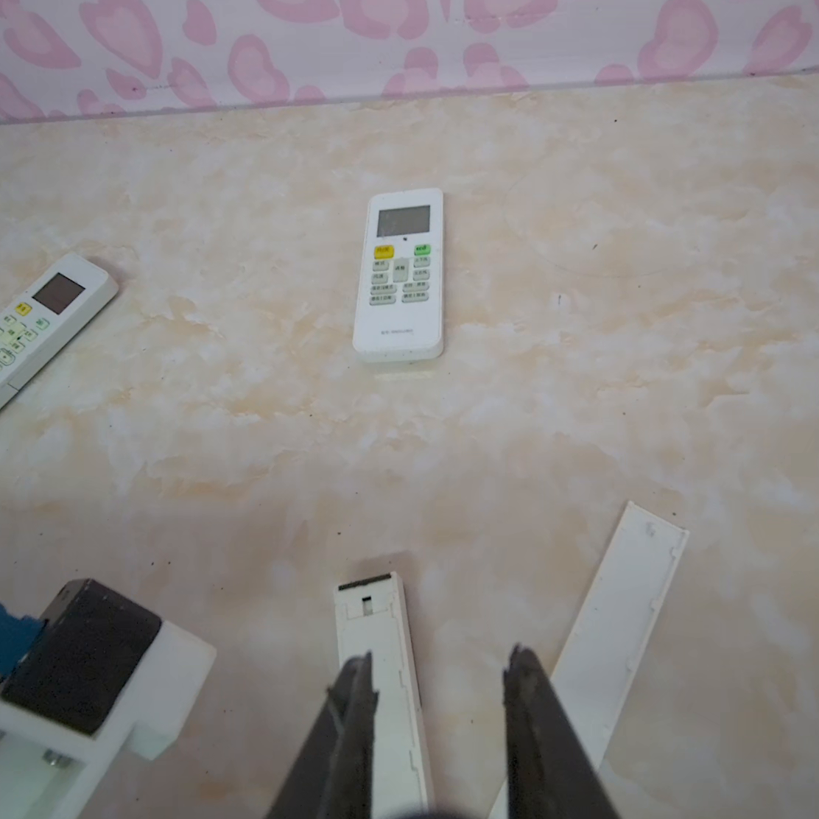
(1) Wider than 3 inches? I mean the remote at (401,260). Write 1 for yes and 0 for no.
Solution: 0
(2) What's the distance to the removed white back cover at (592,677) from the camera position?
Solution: 8.3 inches
